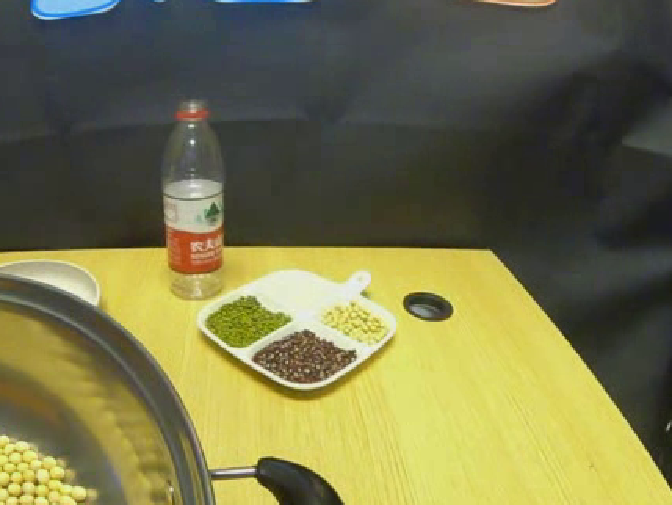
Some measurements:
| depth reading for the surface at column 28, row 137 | 52.2 cm |
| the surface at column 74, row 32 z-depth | 47.8 cm |
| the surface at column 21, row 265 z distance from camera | 49.5 cm |
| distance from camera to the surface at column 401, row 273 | 59.1 cm |
